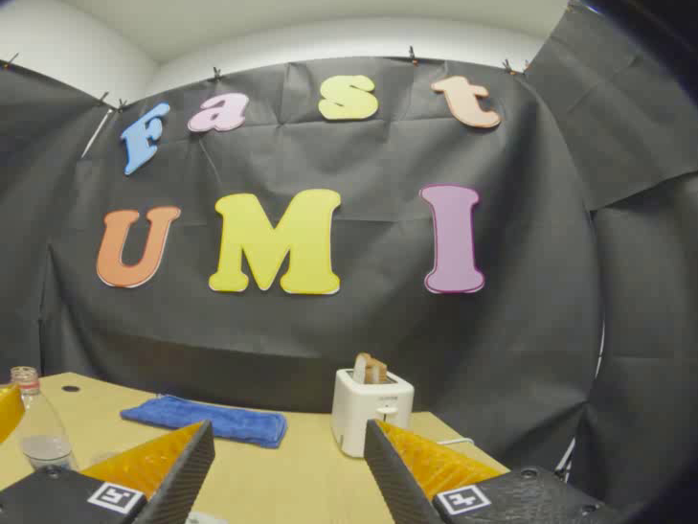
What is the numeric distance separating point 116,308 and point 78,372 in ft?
1.21

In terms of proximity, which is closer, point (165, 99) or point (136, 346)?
point (136, 346)

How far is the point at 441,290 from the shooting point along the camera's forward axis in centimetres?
78.3

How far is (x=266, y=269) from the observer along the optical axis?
847 mm

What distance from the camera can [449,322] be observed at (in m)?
0.78

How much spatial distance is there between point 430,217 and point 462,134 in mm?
368

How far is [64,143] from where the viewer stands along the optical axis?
931 mm

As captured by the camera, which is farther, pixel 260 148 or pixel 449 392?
pixel 260 148

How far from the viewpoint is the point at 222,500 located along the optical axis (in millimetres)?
285

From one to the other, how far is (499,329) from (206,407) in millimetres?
783

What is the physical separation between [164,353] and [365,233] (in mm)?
715

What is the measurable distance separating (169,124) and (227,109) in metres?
0.26

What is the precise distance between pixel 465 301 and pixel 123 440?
2.852 ft

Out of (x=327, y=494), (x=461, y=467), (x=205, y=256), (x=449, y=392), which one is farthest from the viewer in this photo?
(x=205, y=256)

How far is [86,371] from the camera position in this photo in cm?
79.3

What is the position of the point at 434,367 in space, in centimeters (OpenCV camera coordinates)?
(23.4, 29.9, 76.6)

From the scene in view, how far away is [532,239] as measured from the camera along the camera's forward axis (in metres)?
0.80

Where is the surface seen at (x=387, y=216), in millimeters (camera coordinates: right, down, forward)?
(107, -141, 856)

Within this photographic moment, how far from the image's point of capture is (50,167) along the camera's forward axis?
875 mm

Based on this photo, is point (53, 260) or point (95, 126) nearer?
point (53, 260)

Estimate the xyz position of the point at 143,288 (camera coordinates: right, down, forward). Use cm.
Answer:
(-65.7, 7.6, 85.8)

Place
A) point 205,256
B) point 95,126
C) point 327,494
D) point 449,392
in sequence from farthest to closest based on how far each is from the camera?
1. point 95,126
2. point 205,256
3. point 449,392
4. point 327,494

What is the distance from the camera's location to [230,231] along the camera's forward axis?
0.89m
